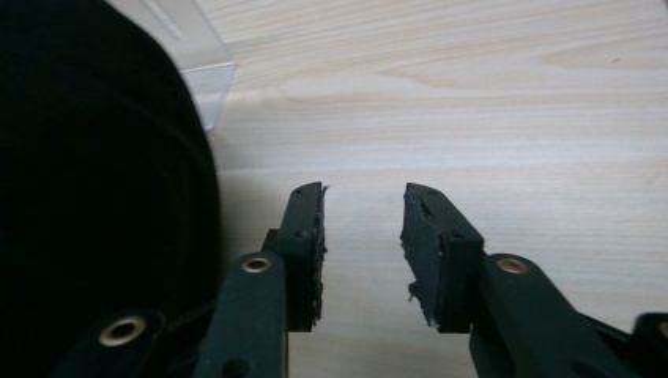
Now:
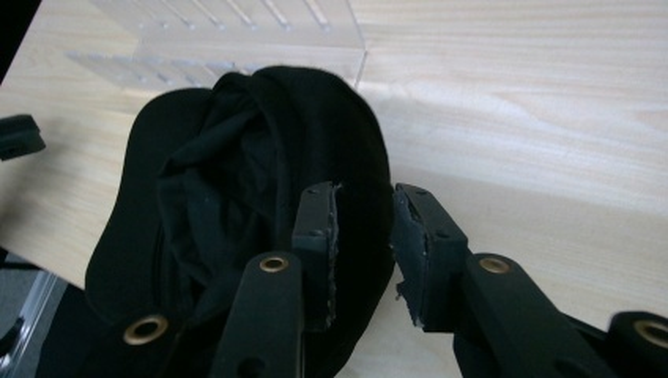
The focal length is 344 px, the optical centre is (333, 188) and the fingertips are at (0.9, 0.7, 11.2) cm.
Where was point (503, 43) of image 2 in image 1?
[380, 26]
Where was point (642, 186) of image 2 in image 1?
[575, 132]
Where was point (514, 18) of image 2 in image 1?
[388, 3]
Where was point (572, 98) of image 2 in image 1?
[465, 58]
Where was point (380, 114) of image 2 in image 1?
[250, 121]
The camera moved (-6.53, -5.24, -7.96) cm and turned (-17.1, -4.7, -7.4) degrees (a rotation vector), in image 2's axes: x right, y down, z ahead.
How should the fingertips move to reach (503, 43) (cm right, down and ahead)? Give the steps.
In image 1: (380, 26)
Lens distortion: small
Without the rotation = (380, 26) rotated by (17.1, 4.7, 7.4) degrees = (457, -118)
Parallax in y = -118 - 43 = -161 px
Pixels from centre = -118 - 188 = -306 px
Depth = (focal length × move down - pixels from centre × move ahead) / parallax = (344 × (-5.24) - (-306) × (-7.96)) / (-161) = (-1802.56 - 2435.76) / (-161) = -4238.32 / (-161) = 26.3 cm
Right of the camera ≈ 13.1 cm
Down from the camera ≈ -11.2 cm
From the fingertips = (right, down, depth) - fingertips = (13.1, -11.2, 26.3) - (0.9, 0.7, 11.2) = (12.2, -11.9, 15.1) cm
Is that point where the fingertips would close? no
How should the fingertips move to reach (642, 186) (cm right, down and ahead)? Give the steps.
In image 1: (575, 132)
Lens distortion: small
Without the rotation = (575, 132) rotated by (17.1, 4.7, 7.4) degrees = (658, 50)
Parallax in y = 50 - 186 = -136 px
Pixels from centre = 50 - 188 = -138 px
Depth = (focal length × move down - pixels from centre × move ahead) / parallax = (344 × (-5.24) - (-138) × (-7.96)) / (-136) = (-1802.56 - 1098.48) / (-136) = -2901.04 / (-136) = 21.3 cm
Right of the camera ≈ 19.3 cm
Down from the camera ≈ -0.1 cm
From the fingertips = (right, down, depth) - fingertips = (19.3, -0.1, 21.3) - (0.9, 0.7, 11.2) = (18.4, -0.8, 10.1) cm
Is that point where the fingertips would close? no
